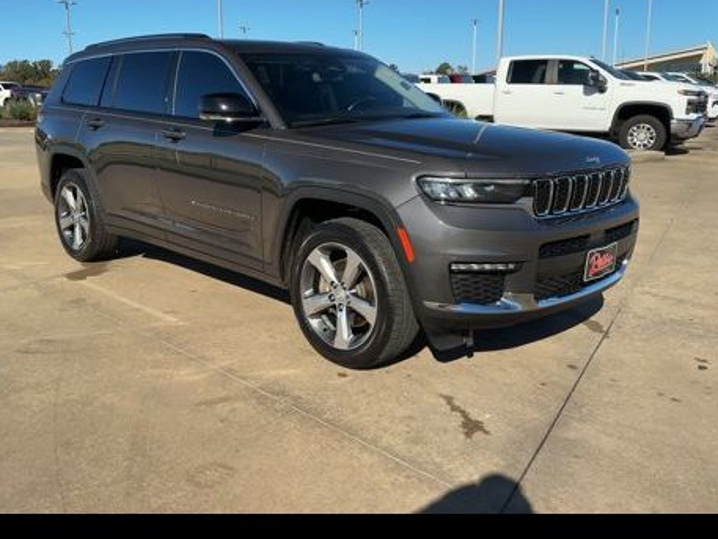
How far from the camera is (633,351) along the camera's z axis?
4195mm

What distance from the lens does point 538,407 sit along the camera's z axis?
3.44 metres

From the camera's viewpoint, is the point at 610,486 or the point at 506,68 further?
the point at 506,68

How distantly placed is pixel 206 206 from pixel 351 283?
1.28 m

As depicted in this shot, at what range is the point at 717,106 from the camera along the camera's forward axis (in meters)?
23.2

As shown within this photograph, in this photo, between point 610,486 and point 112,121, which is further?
point 112,121

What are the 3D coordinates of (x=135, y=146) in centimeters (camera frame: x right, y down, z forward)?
(-164, -90, 486)

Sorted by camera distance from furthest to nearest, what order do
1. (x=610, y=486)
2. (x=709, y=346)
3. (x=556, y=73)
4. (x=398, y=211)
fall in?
(x=556, y=73) → (x=709, y=346) → (x=398, y=211) → (x=610, y=486)

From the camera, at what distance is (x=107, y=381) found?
3.57 metres

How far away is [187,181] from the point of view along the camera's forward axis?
447 centimetres

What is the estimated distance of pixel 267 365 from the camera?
3803 mm

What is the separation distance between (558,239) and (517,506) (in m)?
1.34

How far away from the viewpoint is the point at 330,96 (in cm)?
442

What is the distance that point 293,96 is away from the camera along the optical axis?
13.8 ft

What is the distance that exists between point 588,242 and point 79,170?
13.5ft

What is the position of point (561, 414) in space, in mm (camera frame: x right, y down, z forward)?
(972, 693, 3397)

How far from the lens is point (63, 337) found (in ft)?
13.6

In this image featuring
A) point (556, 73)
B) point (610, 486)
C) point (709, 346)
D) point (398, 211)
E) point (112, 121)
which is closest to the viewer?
point (610, 486)

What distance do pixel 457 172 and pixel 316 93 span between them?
151cm

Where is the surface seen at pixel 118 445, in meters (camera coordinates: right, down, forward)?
(-1.05, 0.77, 2.96)

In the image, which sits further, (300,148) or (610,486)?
(300,148)

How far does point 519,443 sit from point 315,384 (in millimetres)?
1071

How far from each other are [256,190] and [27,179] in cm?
849
